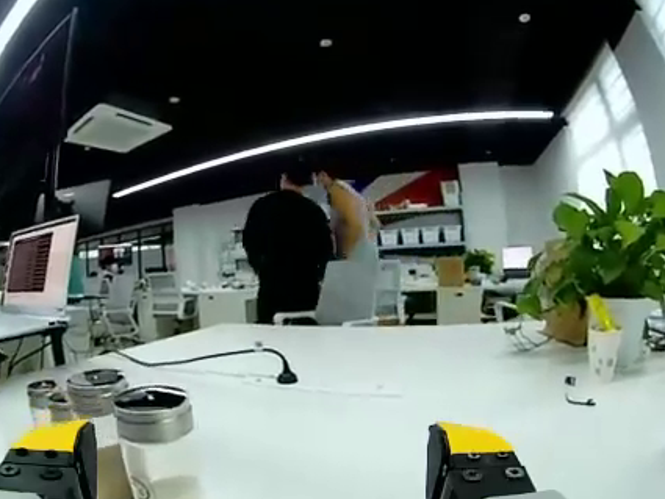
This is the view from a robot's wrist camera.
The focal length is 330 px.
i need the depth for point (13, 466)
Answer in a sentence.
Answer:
The depth is 1.4 inches.
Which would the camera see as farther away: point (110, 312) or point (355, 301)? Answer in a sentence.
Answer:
Point (110, 312) is the farther one.
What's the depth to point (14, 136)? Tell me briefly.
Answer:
20.1 inches.
